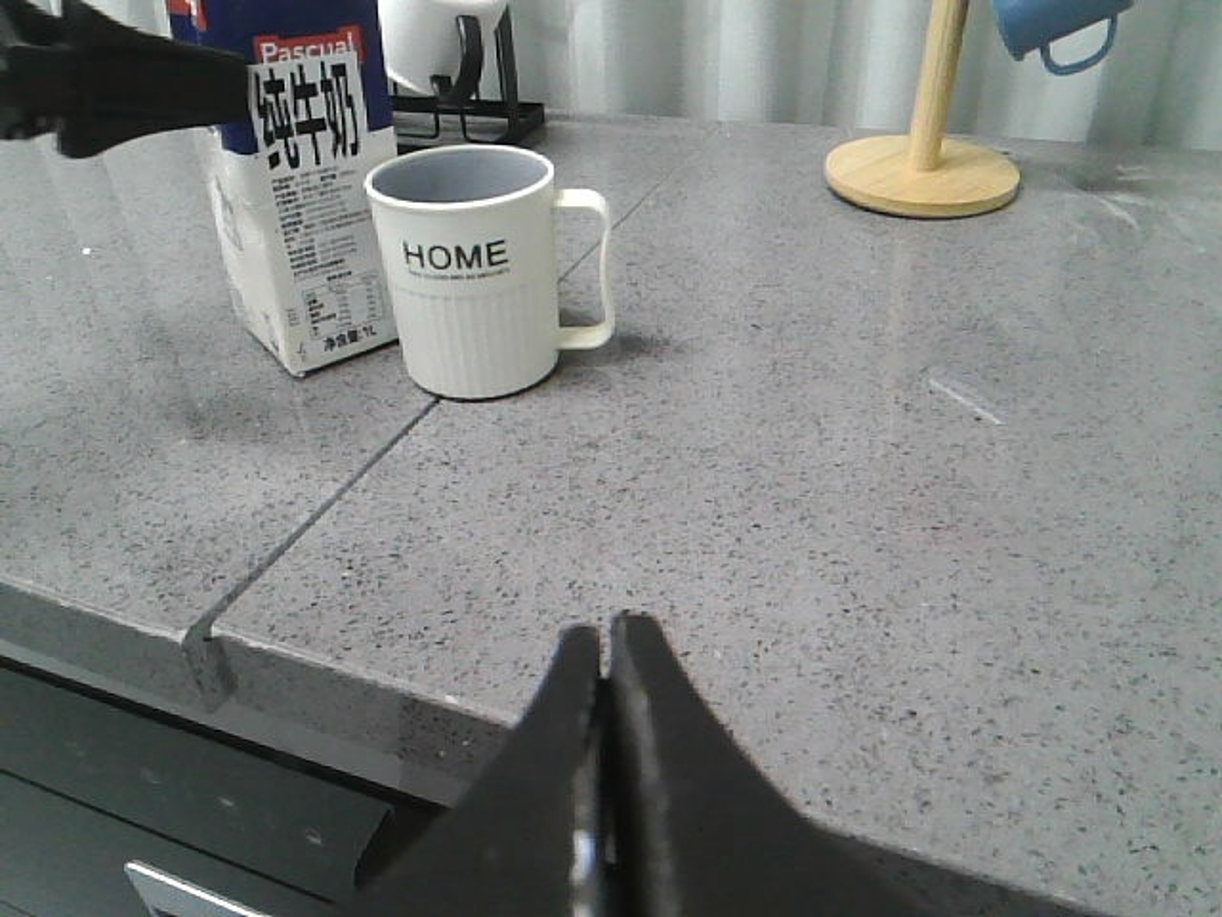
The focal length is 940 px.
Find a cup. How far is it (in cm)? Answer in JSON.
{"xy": [464, 214], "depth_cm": 38.5}
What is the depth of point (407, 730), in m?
0.309
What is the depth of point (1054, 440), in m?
0.397
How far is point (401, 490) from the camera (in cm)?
38.6
